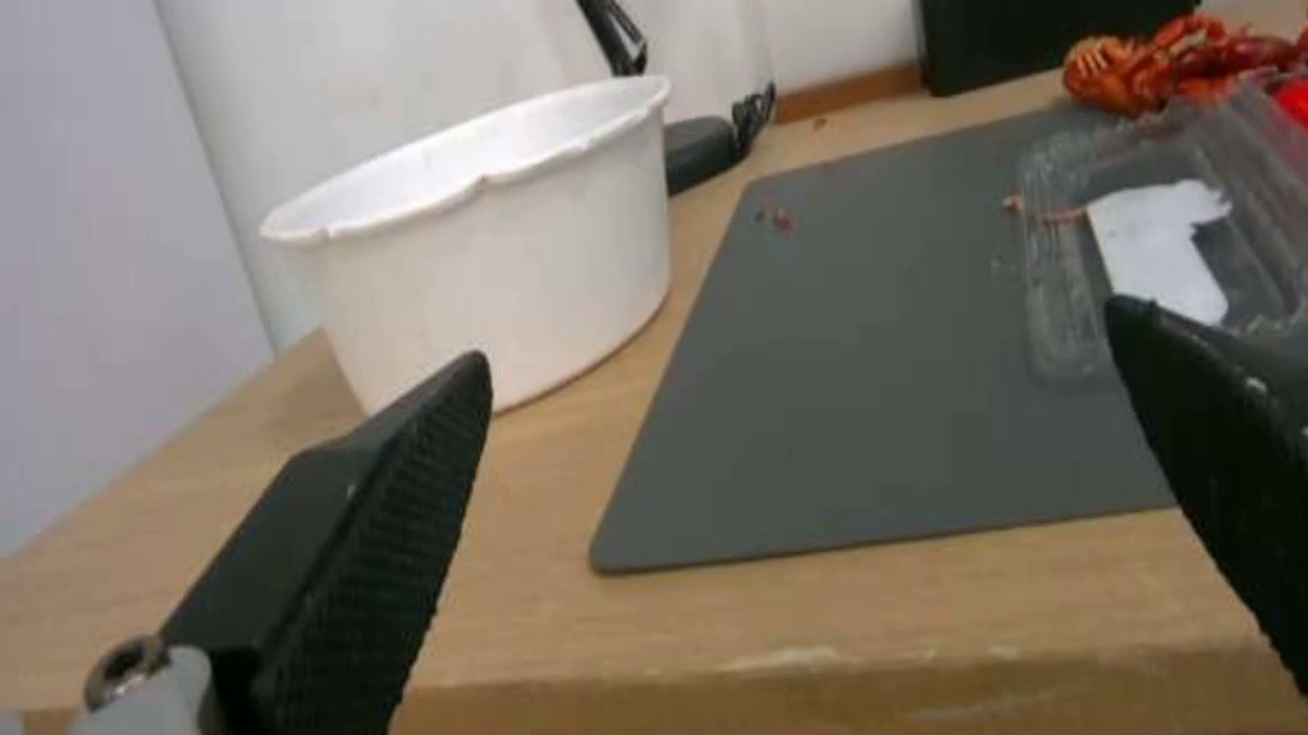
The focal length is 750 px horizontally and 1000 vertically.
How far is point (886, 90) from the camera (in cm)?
76.9
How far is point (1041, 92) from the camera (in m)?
0.61
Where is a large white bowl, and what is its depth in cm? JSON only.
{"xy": [505, 237], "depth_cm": 34.3}
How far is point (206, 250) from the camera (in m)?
0.93
